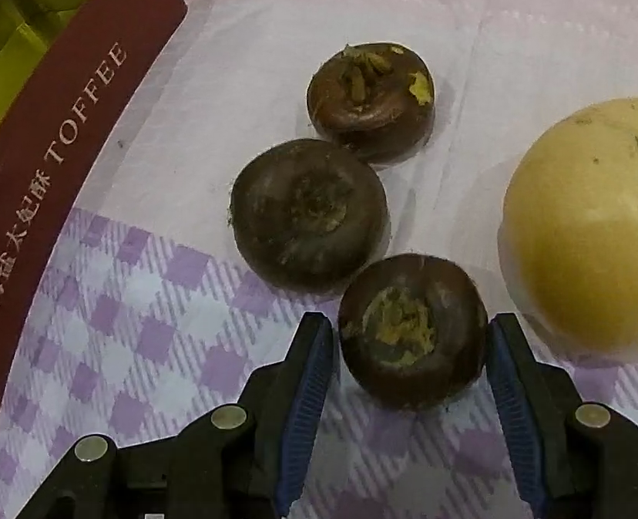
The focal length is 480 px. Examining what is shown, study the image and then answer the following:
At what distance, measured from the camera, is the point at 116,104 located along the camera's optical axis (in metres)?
0.187

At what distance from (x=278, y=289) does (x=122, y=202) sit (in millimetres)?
75

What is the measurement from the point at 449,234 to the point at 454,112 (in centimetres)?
4.5

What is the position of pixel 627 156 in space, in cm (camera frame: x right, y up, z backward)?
(6.3, 2.0, -8.1)

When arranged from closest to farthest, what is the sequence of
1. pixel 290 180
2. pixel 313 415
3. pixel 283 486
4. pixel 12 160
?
pixel 283 486, pixel 313 415, pixel 290 180, pixel 12 160

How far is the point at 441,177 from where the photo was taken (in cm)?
14.0

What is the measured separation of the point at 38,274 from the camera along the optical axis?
168 millimetres

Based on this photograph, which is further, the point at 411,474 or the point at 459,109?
the point at 459,109

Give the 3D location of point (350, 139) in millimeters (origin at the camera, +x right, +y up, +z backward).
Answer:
(9, 35, -137)

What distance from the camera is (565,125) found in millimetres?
98

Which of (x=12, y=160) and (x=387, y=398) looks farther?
(x=12, y=160)

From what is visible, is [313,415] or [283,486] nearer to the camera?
[283,486]

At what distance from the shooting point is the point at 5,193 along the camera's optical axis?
0.146m

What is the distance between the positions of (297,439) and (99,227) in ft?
0.405

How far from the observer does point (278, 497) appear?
71mm

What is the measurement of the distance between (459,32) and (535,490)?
15.8 cm

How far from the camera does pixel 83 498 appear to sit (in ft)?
0.209

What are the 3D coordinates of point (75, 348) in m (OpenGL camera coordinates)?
(-0.088, -0.033, -0.152)

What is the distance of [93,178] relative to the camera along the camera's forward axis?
0.180 metres

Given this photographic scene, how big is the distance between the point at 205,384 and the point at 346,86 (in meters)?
0.098

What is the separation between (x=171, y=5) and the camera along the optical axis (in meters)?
0.197

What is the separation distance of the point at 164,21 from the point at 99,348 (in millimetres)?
148

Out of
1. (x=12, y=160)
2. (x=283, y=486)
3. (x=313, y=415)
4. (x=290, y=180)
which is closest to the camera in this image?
(x=283, y=486)
